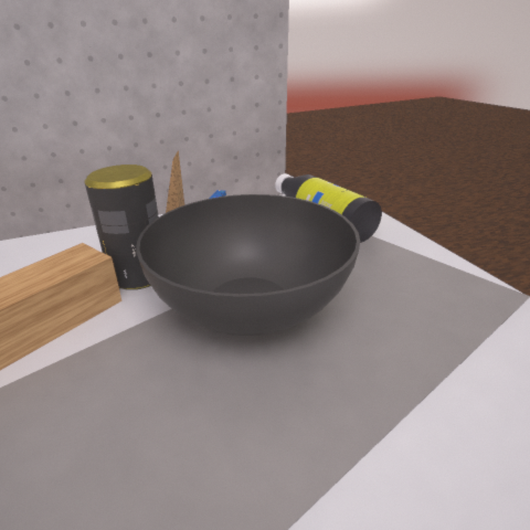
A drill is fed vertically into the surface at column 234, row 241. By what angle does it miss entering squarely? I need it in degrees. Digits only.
52
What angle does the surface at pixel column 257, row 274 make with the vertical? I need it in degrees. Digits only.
77
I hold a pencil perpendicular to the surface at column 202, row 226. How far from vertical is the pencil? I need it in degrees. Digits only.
70
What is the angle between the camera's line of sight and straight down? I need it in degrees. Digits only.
59
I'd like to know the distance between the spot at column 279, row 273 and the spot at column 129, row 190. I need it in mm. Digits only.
177
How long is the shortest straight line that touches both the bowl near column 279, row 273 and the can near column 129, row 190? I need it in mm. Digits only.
8
